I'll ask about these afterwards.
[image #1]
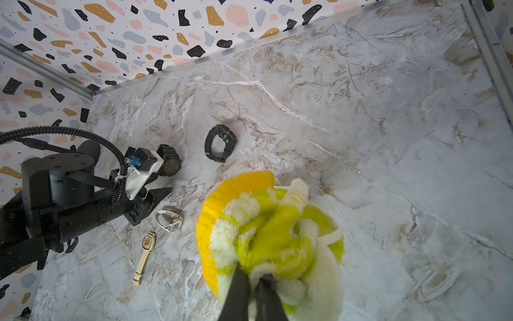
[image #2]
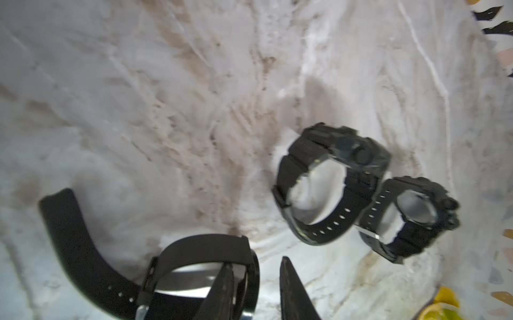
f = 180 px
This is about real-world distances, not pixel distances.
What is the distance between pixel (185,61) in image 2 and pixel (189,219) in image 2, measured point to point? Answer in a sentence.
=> The actual distance between pixel (185,61) in image 2 and pixel (189,219) in image 2 is close to 8.5 centimeters.
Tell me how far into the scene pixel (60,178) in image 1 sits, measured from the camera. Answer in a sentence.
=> From where the picture was taken, pixel (60,178) in image 1 is about 24.9 centimeters away.
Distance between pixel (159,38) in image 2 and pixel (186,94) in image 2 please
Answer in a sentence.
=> Measured point to point, pixel (159,38) in image 2 and pixel (186,94) in image 2 are 2.8 centimeters apart.
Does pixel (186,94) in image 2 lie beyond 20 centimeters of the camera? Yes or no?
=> no
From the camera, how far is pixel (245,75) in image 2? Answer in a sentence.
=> Pixel (245,75) in image 2 has a depth from the camera of 11.5 centimeters.
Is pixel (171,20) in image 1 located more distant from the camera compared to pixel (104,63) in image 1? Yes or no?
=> no
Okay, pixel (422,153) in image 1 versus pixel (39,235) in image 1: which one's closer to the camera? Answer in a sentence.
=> Of pixel (422,153) in image 1 and pixel (39,235) in image 1, the shallower in depth is pixel (39,235) in image 1.
